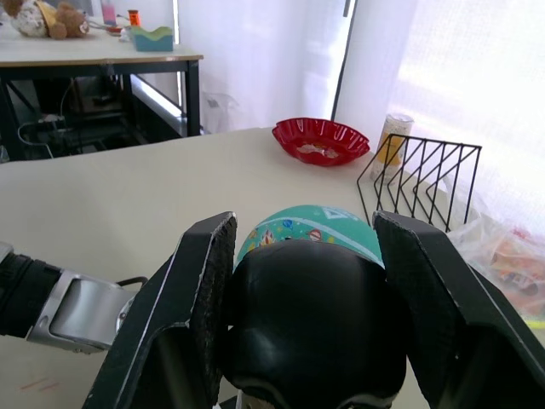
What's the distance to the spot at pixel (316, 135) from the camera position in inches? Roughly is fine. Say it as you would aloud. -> Thirty-six inches
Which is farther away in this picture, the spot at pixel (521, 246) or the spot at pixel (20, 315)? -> The spot at pixel (521, 246)
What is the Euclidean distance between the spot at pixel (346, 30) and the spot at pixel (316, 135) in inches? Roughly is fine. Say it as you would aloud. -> Fourteen inches
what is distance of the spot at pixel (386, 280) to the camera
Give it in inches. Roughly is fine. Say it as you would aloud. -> Three inches
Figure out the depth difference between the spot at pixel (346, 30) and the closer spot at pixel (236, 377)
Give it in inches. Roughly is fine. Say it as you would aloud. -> Thirty-six inches
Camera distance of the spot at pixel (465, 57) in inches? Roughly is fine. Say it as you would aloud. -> Twenty-nine inches
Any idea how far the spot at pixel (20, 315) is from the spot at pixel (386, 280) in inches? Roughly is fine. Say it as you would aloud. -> Twelve inches
